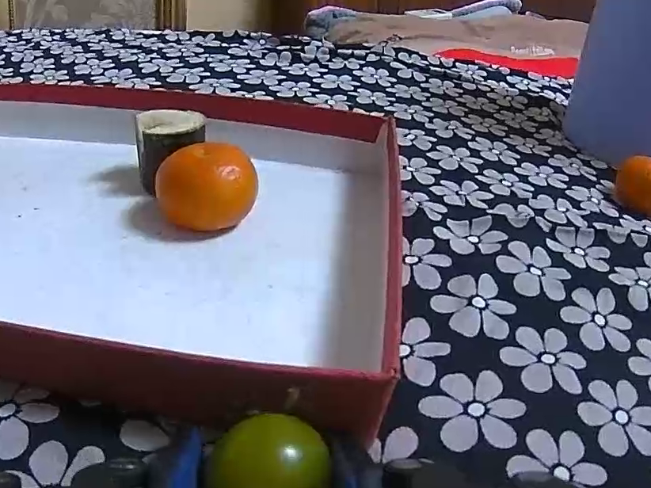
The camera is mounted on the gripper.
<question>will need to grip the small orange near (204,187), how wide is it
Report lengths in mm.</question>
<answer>About 45 millimetres.</answer>
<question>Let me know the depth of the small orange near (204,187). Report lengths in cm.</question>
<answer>About 24.3 centimetres.</answer>
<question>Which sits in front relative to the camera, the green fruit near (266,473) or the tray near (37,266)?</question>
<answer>It's the green fruit.</answer>
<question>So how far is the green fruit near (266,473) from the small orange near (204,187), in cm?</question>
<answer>Straight line: 14.9 centimetres.</answer>
